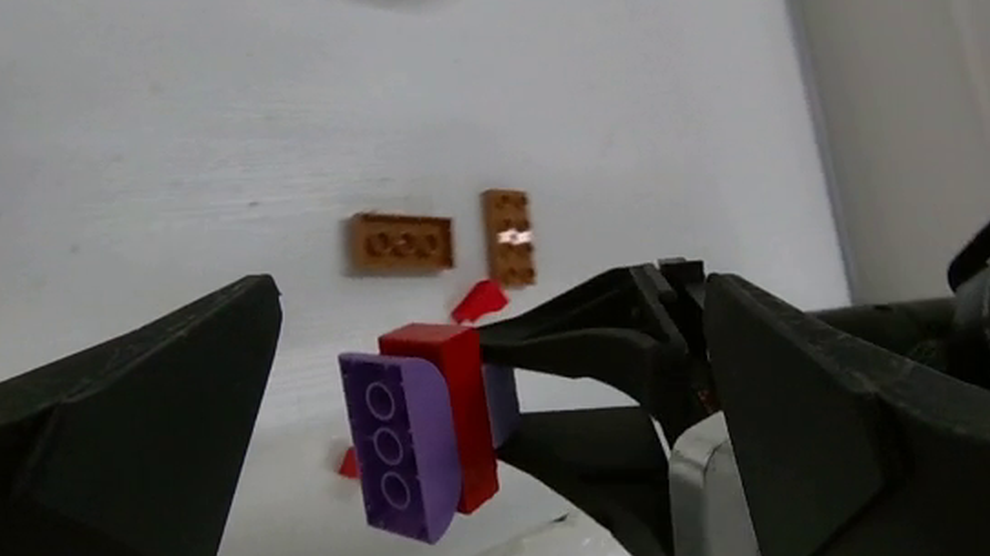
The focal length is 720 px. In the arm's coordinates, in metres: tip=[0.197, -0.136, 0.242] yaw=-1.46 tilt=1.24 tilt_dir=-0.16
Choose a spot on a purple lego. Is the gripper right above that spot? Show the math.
Purple lego: at (396, 394)
Going straight down, the gripper lands at: (180, 350)
Offset right in the image ≈ 0.031 m
Offset up in the image ≈ -0.021 m
Image right, in the arm's axes = (cos(yaw), sin(yaw)) = (cos(-1.46), sin(-1.46)) = (0.111, -0.994)
Image up, in the arm's axes = (-sin(yaw), cos(yaw)) = (0.994, 0.111)
Move = offset right · image right + offset up · image up = 0.031 · (0.111, -0.994) + (-0.021) · (0.994, 0.111) = (-0.017, -0.033) m
Goal = tip + move = (0.197, -0.136) + (-0.017, -0.033) = (0.180, -0.169) m
Distance to move = √((-0.017)² + (-0.033)²) = 0.037 m
Lined up (within 0.02 m)? 0.037 ≥ 0.02, so no
